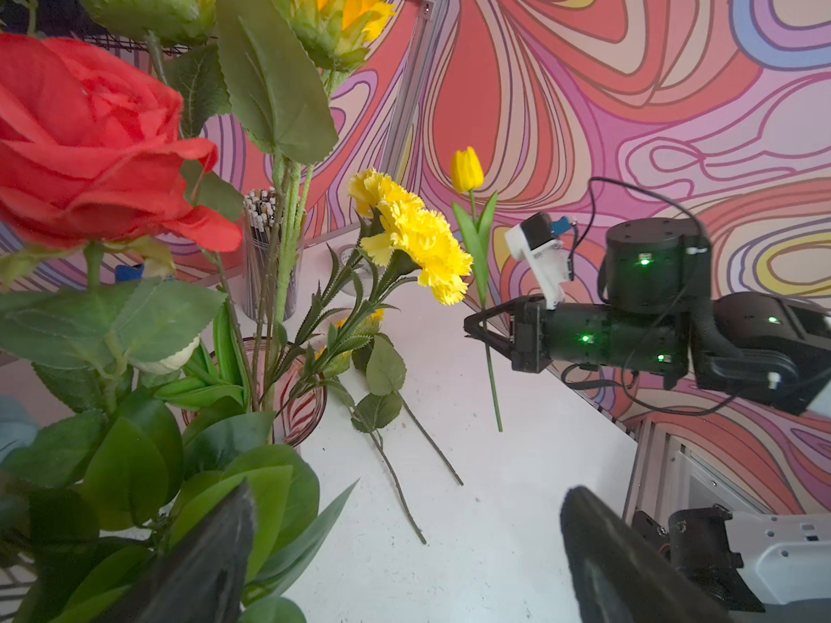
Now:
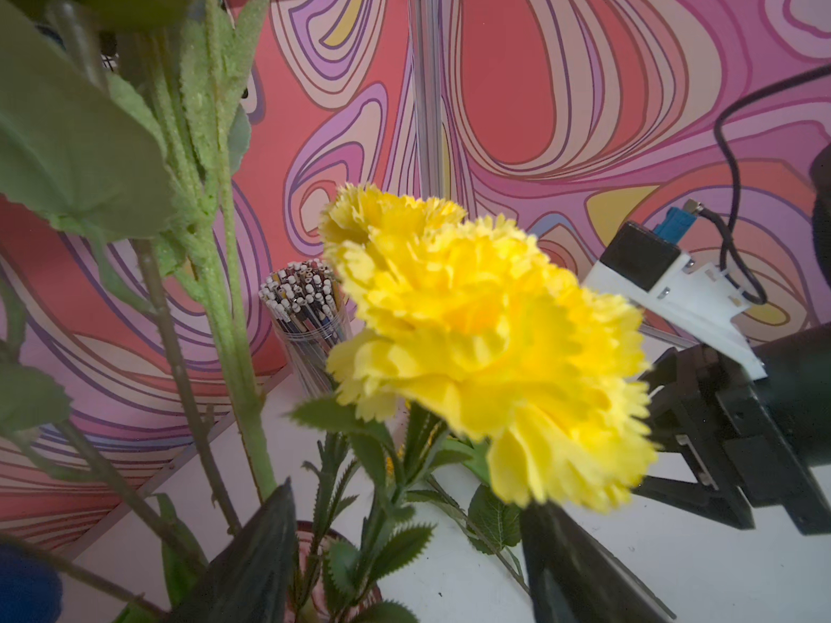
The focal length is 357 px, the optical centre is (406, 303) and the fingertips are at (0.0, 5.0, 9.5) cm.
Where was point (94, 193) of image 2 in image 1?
[291, 139]
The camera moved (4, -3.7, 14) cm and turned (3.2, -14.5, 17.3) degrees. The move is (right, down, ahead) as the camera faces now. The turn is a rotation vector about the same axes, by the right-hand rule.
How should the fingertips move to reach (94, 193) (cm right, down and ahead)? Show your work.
In image 1: (291, 139)
Lens distortion: small
Without the rotation = (291, 139) rotated by (-3.2, 14.5, -17.3) degrees = (349, 196)
Shift in x = 349 - 94 = 255 px
Pixels from centre = 349 - 406 = -57 px
Depth = (focal length · move right - pixels from centre · move ahead) / shift = (357 · 4 - (-57) · 14) / 255 = (1428 - (-798)) / 255 = 2226 / 255 = 8.7 cm
Right of the camera ≈ -7.7 cm
Down from the camera ≈ -2.5 cm
From the fingertips = (right, down, depth) - fingertips = (-7.7, -2.5, 8.7) - (0.0, 5.0, 9.5) = (-7.7, -7.5, -0.8) cm
Is that point where the fingertips would close? no
